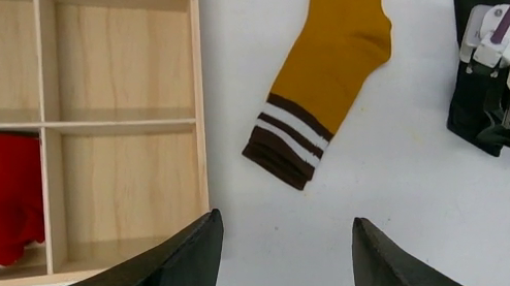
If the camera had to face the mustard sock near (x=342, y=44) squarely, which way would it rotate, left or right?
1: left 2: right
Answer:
2
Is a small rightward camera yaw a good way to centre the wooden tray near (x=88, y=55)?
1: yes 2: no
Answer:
2
